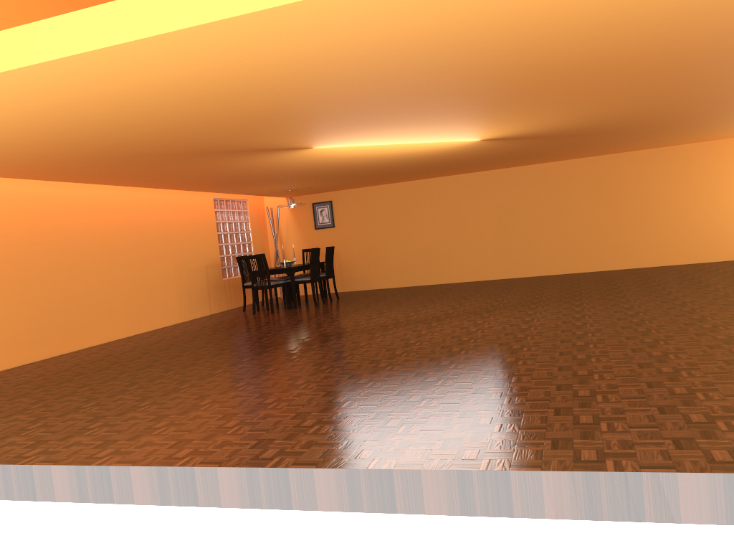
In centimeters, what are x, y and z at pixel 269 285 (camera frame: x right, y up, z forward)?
(-130, -14, 850)

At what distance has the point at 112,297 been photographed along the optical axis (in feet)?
24.1

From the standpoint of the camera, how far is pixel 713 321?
4.53m

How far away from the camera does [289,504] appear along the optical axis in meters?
2.46

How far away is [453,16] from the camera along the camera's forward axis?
261 cm

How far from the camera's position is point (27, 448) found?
3.13 meters

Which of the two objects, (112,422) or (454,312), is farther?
(454,312)

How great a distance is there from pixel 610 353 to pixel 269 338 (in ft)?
10.8

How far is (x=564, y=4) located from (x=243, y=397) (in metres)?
2.64

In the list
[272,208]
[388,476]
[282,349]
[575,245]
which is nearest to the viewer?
[388,476]

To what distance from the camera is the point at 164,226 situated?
838 cm

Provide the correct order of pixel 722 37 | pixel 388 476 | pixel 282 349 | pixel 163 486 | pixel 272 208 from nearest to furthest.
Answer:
pixel 388 476 < pixel 163 486 < pixel 722 37 < pixel 282 349 < pixel 272 208

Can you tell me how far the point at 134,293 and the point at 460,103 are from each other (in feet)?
16.3

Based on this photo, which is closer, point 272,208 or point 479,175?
point 479,175

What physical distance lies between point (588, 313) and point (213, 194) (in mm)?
6072

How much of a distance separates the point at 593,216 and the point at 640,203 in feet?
2.22

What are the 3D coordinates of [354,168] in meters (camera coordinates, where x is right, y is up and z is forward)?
(-0.15, 1.29, 7.67)

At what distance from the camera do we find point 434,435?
2651 millimetres

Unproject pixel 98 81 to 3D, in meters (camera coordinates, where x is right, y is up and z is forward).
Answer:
(-1.26, 0.91, 2.99)

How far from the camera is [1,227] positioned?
5.99 m

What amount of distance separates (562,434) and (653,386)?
81 centimetres

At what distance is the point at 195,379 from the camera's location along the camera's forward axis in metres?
4.43

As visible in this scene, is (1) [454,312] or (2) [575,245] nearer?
(1) [454,312]
